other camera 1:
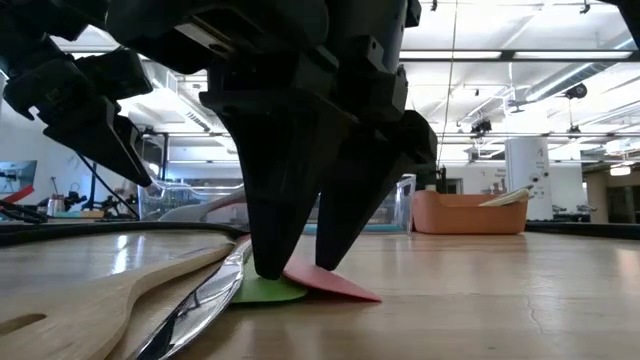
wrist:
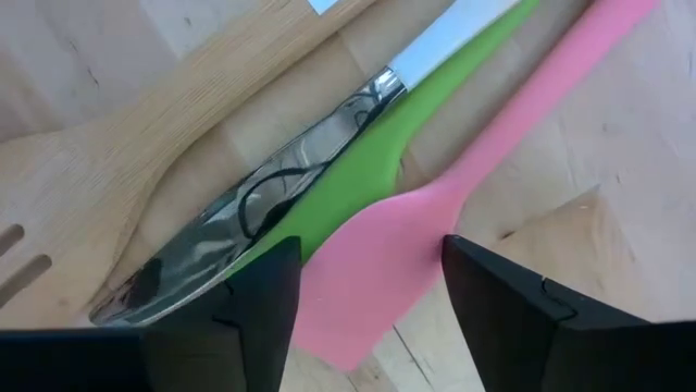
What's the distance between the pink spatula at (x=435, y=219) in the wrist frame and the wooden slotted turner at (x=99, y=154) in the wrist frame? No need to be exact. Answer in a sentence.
Measured point to point, the pink spatula at (x=435, y=219) in the wrist frame and the wooden slotted turner at (x=99, y=154) in the wrist frame are 10cm apart.
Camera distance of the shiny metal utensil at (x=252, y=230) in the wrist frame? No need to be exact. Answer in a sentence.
The shiny metal utensil at (x=252, y=230) in the wrist frame appears at a camera distance of 10cm.
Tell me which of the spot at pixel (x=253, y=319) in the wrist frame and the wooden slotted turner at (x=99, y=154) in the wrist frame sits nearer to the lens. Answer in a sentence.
In the depth comparison of the spot at pixel (x=253, y=319) in the wrist frame and the wooden slotted turner at (x=99, y=154) in the wrist frame, the closer one is the spot at pixel (x=253, y=319) in the wrist frame.
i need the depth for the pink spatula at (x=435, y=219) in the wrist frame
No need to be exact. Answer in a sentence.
The pink spatula at (x=435, y=219) in the wrist frame sits 10cm from the camera.
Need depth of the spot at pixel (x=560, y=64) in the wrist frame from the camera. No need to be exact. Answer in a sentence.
From where the picture was taken, the spot at pixel (x=560, y=64) in the wrist frame is about 9cm away.
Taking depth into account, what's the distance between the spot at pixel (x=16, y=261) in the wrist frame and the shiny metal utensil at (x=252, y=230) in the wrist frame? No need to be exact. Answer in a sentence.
The spot at pixel (x=16, y=261) in the wrist frame and the shiny metal utensil at (x=252, y=230) in the wrist frame are 7cm apart.
